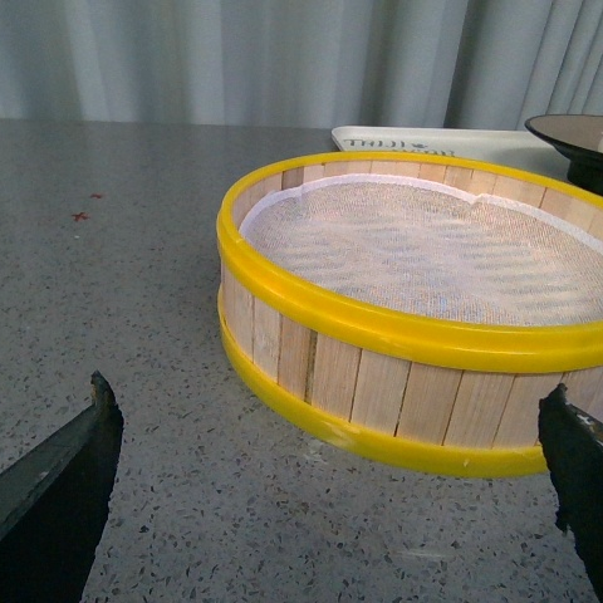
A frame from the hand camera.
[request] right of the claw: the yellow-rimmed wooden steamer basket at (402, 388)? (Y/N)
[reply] Y
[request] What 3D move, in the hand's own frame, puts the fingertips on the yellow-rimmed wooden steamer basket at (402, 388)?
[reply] 3.5 cm to the right, 4.5 cm down, 6.4 cm forward
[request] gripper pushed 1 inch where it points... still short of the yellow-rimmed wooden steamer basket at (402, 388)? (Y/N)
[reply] Y
